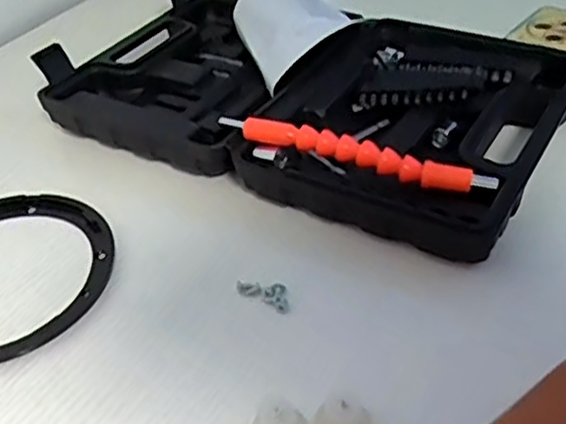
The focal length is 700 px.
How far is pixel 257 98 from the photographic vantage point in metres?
0.515

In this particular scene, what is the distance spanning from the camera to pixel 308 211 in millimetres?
419

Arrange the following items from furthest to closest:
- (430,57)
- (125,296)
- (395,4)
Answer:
(395,4) > (430,57) > (125,296)

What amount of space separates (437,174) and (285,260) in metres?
0.099

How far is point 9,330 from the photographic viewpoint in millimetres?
373

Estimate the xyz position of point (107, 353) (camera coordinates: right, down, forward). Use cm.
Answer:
(-8.9, 7.2, 35.4)

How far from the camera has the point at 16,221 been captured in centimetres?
44.2

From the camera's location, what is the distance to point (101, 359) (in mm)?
352

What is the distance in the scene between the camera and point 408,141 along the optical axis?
0.480 meters

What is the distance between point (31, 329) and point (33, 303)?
19mm

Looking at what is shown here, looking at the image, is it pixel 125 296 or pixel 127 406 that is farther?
pixel 125 296

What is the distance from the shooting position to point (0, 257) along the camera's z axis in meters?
0.418

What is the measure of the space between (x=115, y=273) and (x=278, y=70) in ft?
0.605

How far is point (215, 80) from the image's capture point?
0.534 metres

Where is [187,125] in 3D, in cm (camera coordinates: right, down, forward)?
(-6.3, -5.7, 45.8)

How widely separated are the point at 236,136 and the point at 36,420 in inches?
7.82

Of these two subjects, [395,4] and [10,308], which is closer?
[10,308]

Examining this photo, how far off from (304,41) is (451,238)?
0.191 meters

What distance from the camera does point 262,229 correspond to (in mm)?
417

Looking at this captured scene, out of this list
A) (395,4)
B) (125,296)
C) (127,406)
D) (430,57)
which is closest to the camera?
(127,406)

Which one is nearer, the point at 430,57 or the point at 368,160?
the point at 368,160

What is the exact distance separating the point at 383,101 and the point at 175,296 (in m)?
0.200

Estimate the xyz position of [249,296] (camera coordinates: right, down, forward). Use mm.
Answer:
(-18, 46, 379)
